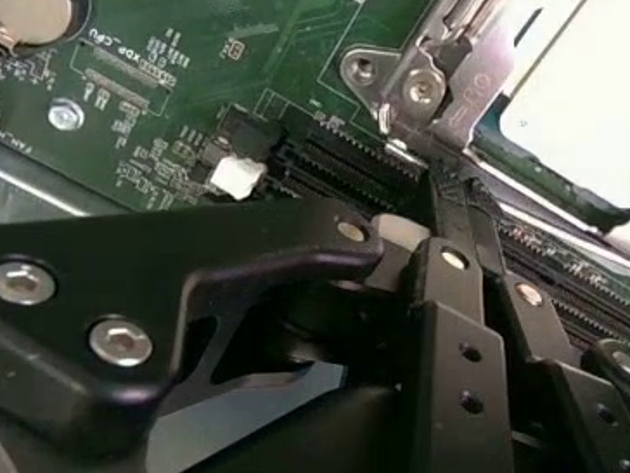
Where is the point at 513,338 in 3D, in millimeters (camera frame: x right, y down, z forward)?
(32, 16, 107)

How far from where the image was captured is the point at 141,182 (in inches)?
6.79

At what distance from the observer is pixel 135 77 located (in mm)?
158

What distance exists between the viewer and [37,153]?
0.567ft

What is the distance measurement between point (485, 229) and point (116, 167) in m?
0.089

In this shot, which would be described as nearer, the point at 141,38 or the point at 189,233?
the point at 189,233

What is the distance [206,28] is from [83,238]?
3.08 inches

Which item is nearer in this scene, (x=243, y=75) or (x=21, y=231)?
(x=21, y=231)

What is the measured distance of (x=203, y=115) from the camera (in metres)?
0.160

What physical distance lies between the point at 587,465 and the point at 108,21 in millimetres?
128

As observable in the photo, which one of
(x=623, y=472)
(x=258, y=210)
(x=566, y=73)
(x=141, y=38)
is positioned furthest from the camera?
(x=141, y=38)

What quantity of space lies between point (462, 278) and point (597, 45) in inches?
2.16

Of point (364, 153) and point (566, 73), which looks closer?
point (566, 73)

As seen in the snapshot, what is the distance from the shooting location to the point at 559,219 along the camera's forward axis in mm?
155

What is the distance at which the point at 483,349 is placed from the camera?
9.2cm

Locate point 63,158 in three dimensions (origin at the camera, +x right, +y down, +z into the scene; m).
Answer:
(-0.059, -0.019, 0.172)

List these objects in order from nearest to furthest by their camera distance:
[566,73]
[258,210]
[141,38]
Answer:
[258,210] < [566,73] < [141,38]

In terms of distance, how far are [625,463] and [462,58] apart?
3.39 inches

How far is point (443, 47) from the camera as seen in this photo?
0.449 ft

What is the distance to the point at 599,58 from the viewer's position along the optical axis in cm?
12.9

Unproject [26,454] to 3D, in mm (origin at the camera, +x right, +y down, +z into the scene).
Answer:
(-27, 21, 69)

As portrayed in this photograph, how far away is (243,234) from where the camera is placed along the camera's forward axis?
98 mm
